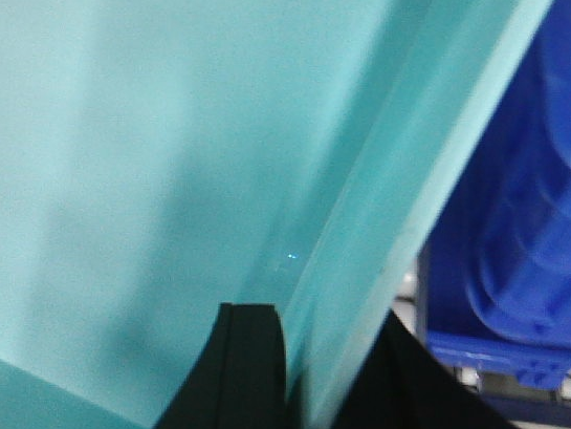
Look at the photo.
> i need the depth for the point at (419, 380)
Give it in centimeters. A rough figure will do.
I'd estimate 8 cm.
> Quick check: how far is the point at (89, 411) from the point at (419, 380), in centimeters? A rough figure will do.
It comes to 19 cm.
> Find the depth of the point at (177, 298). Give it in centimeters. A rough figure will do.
About 21 cm from the camera.
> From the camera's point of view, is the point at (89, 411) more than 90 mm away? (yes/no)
Yes.
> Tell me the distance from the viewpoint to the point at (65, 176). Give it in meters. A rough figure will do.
0.20 m or so.
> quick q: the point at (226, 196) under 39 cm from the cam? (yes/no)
Yes.
